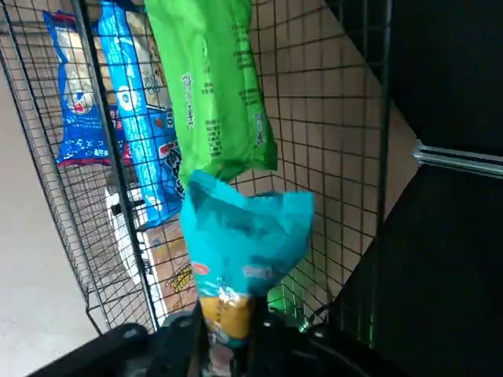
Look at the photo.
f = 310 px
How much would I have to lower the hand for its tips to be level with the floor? The tips are 15.7 in up.
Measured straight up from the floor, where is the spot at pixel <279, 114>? It's 0.0 in up.
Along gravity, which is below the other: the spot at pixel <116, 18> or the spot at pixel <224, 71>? The spot at pixel <116, 18> is lower.
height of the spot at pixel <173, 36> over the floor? Its height is 11.6 in.
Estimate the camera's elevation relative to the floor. It's 20.5 in up.
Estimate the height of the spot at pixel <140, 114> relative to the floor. Its height is 7.8 in.
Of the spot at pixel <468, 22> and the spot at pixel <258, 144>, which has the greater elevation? The spot at pixel <258, 144> is higher.
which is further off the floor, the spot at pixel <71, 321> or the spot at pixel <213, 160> The spot at pixel <213, 160> is higher.
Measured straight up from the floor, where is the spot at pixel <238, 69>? Its height is 13.0 in.
